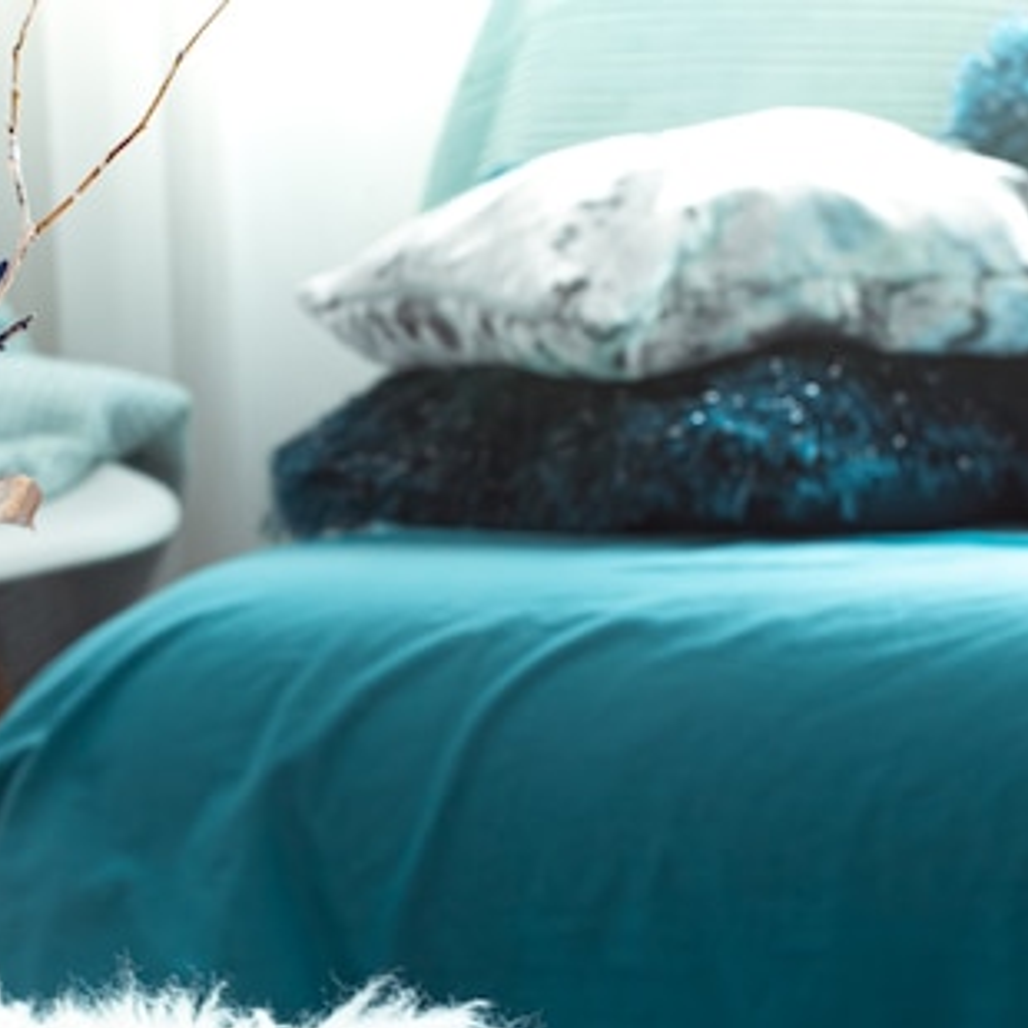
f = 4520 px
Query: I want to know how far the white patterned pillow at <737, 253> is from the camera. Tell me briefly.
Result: It's roughly 2.67 metres from the lens.
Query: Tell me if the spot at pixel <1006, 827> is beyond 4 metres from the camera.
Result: No.
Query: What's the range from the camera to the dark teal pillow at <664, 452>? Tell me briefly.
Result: I'd say 2.66 metres.
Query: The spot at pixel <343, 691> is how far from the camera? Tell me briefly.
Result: That's 2.47 metres.
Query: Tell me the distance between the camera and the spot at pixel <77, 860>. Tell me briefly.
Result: That's 2.53 metres.
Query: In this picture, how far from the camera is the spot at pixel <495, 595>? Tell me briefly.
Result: 2.49 metres.
